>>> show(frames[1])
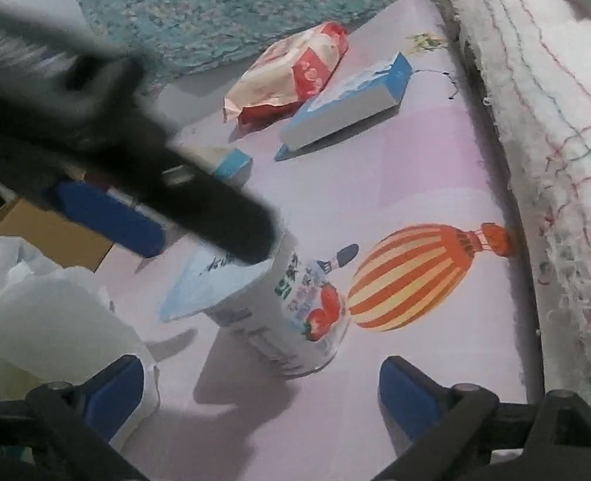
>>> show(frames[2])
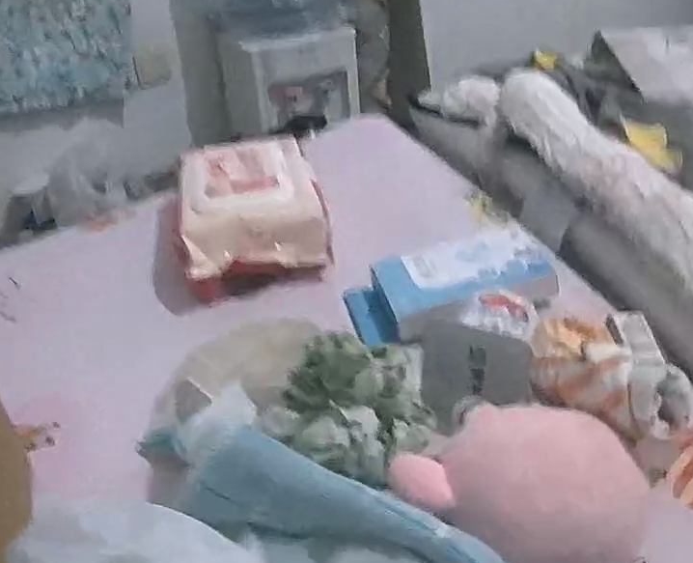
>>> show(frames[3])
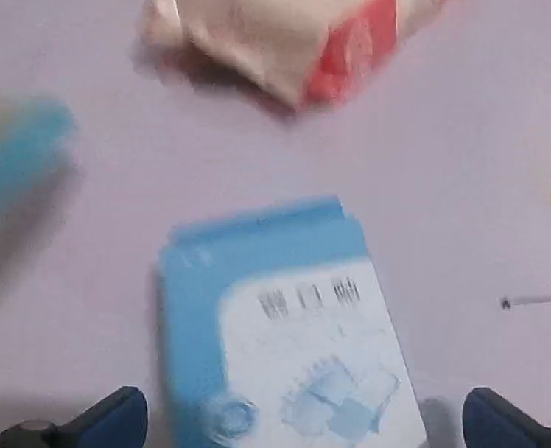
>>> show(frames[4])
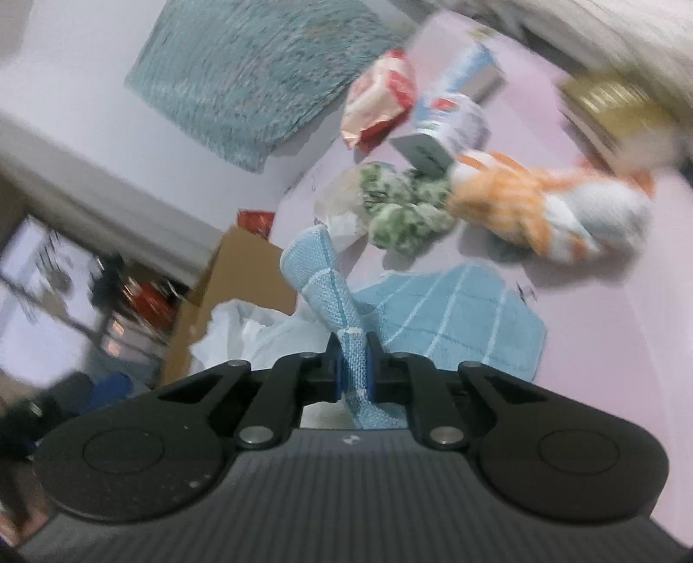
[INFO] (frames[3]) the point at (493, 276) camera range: 8.9 in
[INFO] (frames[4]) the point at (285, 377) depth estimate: 3.2 in
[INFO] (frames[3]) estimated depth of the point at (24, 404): 8.5 in
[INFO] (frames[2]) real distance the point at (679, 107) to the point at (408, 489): 17.3 in
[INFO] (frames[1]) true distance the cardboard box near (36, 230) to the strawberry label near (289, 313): 14.0 in
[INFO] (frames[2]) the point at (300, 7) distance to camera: 59.9 in
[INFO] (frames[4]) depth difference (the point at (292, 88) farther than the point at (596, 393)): 55.4 in
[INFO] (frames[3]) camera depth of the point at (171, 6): 11.8 in
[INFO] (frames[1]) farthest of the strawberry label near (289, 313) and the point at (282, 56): the point at (282, 56)
